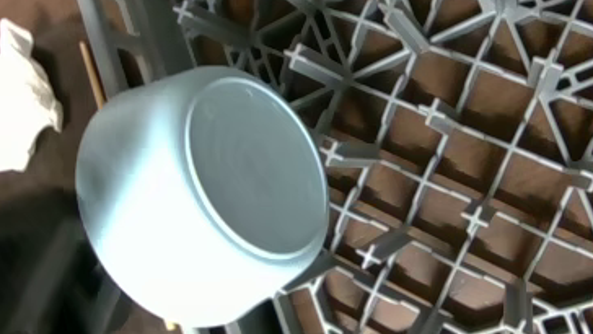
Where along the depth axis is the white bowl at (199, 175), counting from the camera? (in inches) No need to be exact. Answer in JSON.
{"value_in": 8}
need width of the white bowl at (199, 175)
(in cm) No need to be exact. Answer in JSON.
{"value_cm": 11}
